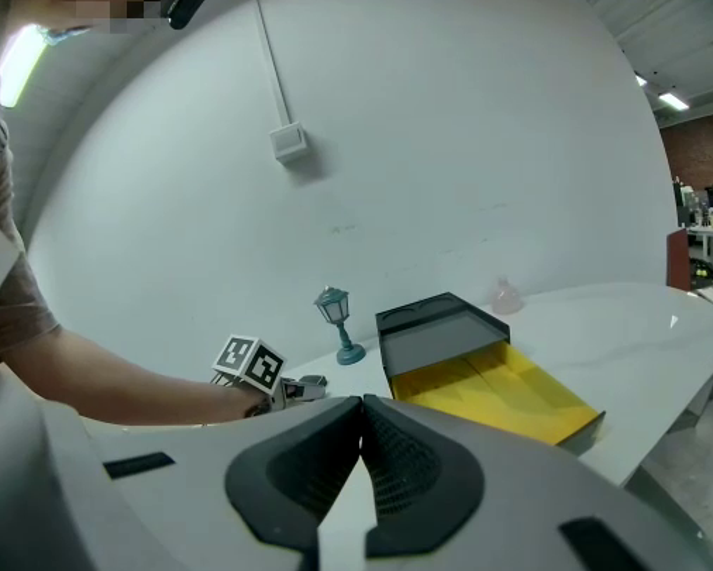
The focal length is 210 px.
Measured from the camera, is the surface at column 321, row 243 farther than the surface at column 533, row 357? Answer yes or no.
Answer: yes
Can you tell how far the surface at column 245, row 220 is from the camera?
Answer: 0.568 metres
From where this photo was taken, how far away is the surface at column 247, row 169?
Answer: 0.544 metres
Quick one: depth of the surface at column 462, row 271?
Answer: 0.558 metres
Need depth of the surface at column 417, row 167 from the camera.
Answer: 0.519 metres
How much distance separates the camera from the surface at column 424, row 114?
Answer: 0.491 metres
